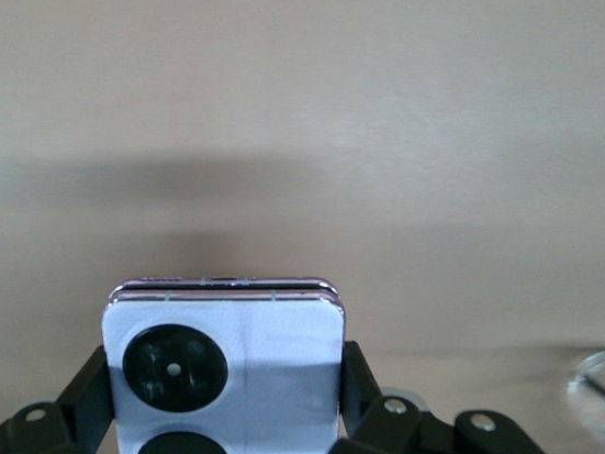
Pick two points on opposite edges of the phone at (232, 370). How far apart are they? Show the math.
Real size ≈ 7.1 cm
Edges: (110, 370), (339, 370)
Apparent size = 339 - 110 = 229 px
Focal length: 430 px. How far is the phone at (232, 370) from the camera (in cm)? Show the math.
Distance from the camera = focal length × real size / apparent size = 430 × 7.1 / 229 = 13.3 cm
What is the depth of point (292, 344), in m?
0.128
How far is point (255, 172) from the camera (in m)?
0.287
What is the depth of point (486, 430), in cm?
9.6
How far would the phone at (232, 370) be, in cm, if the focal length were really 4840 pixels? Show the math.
Distance from the camera = focal length × real size / apparent size = 4840 × 7.1 / 229 = 150.1 cm
